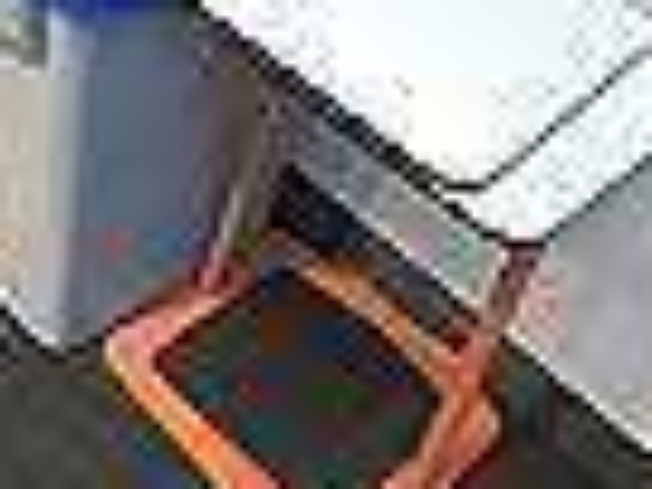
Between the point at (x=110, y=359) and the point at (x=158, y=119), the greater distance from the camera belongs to the point at (x=110, y=359).
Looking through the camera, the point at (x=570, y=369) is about 4.3 feet away.
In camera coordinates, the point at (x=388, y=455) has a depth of 4.1 feet.
